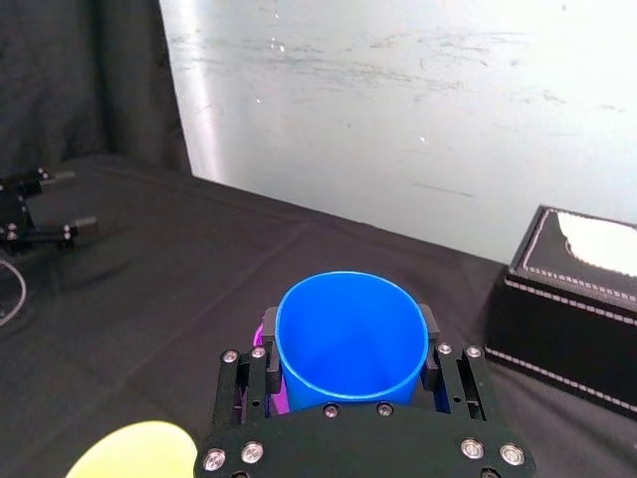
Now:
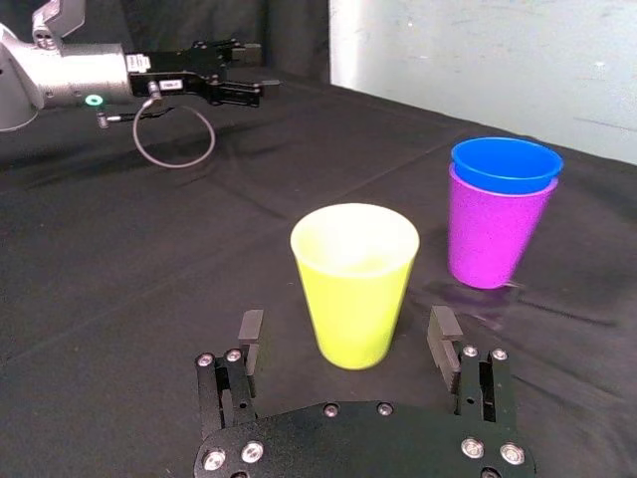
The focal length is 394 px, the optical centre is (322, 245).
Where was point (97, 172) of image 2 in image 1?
out of view
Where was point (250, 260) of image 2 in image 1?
[61, 458]
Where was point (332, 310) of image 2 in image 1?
out of view
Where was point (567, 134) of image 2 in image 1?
[411, 197]
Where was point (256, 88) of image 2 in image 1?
[66, 232]
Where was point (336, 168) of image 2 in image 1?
[176, 295]
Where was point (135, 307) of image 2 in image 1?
out of view
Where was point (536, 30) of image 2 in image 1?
[367, 110]
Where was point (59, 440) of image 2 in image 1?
out of view
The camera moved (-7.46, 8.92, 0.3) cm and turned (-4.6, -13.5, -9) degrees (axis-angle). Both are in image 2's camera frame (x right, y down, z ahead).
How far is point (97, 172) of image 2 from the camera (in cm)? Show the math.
Same point in image 1: out of view, so can't triangulate
Depth by eye ≈ 46.4 cm
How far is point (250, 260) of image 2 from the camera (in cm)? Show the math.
Same point in image 1: (61, 458)
Lens distortion: small
Corrected for the turn = (61, 458) rotated by (4.6, 13.5, 9) degrees = (162, 367)
Shift in y = 367 - 260 = 107 px
Pixels from centre = 367 - 245 = 122 px
Depth = (focal length * move down - pixels from centre * move ahead) / shift = (394 * 8.92 - 122 * 0.3) / 107 = (3514.48 - 36.6) / 107 = 3477.88 / 107 = 32.5 cm
